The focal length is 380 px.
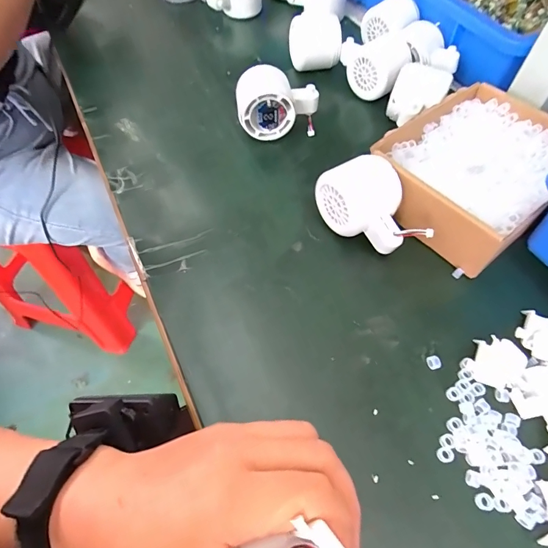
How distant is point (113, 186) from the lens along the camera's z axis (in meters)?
0.371

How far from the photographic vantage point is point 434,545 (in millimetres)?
221

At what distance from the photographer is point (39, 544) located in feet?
0.595

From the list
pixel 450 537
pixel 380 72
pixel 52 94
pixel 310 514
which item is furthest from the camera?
pixel 52 94

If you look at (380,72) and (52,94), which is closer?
(380,72)

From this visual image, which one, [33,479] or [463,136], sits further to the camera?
[463,136]

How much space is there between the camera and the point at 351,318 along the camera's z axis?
29.9 centimetres

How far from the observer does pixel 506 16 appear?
550mm

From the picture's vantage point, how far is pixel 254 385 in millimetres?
264

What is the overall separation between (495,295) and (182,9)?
61.7 centimetres

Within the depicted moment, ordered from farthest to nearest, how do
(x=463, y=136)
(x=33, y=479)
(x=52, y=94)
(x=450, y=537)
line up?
(x=52, y=94) → (x=463, y=136) → (x=450, y=537) → (x=33, y=479)

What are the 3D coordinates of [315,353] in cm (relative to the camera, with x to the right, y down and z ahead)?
(3.1, 5.9, 28.3)

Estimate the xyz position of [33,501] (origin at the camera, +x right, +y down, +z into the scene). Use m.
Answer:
(-0.116, 0.110, 0.184)

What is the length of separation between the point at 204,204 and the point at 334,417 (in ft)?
0.725

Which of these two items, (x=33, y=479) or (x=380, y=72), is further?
(x=380, y=72)

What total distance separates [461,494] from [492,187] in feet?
0.842

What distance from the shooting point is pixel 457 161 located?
0.363m

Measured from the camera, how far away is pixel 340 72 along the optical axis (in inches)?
18.92

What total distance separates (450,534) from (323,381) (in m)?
0.113

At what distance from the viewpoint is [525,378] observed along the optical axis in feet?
0.874

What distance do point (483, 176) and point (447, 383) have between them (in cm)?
20.2

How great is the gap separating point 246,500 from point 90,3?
0.665 m

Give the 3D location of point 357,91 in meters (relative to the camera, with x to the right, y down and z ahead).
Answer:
(0.100, -0.219, 0.456)
